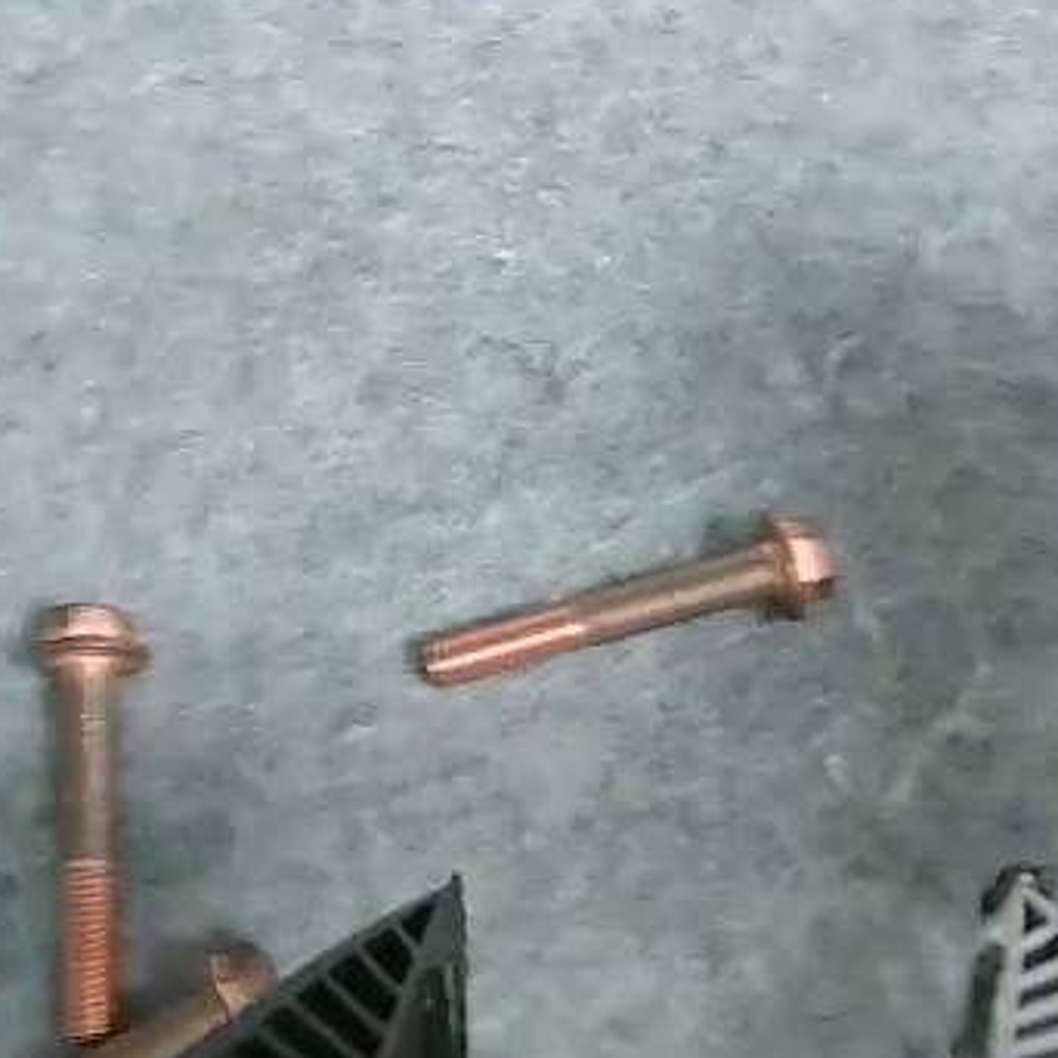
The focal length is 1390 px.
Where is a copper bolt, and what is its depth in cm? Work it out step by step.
Position in the image: (629, 607)
Opposite edges: (408, 641), (830, 557)
Span in pixels = sqrt((830 - 408)**2 + (641 - 557)**2) = 430 px
Real span ~ 7.7 cm
Distance = focal length * real span / span in pixels = 1390 * 7.7 / 430 = 24.9 cm
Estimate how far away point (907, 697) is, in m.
0.250
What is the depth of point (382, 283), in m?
0.280
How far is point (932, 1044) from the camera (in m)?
0.232
